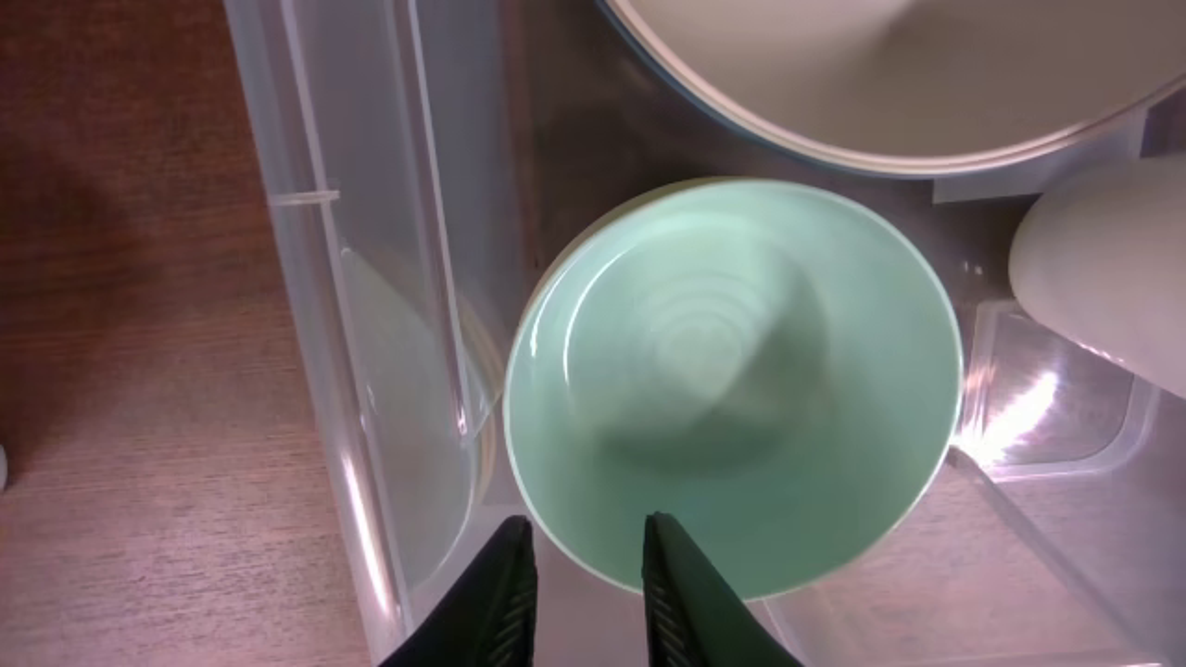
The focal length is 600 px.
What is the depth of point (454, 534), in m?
0.25
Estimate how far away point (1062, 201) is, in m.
0.19
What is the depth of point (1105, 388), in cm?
23.8
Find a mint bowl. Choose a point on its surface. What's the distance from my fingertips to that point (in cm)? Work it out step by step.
Where the fingertips would meet: at (588, 547), depth ≈ 9.5 cm
Mint bowl: at (732, 382), depth ≈ 21.2 cm
Forward = object depth - fingertip depth = 21.2 - 9.5 = 11.7 cm
Right of the fingertips ≈ 5.0 cm
Down from the fingertips ≈ -1.7 cm
Distance = √(forward² + right² + down²) = √(11.7² + 5.0² + (-1.7)²) = 12.8 cm
